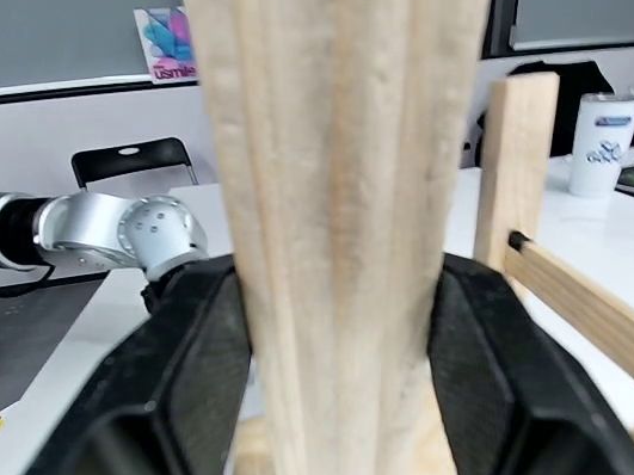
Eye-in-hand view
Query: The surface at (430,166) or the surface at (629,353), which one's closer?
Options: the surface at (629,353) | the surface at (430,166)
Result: the surface at (430,166)
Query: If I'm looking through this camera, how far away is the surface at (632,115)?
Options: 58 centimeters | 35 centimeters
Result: 58 centimeters
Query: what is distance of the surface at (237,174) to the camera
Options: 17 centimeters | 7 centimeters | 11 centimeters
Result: 7 centimeters
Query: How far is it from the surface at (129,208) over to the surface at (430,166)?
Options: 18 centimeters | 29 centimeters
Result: 29 centimeters
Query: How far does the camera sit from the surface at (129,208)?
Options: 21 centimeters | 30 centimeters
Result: 30 centimeters
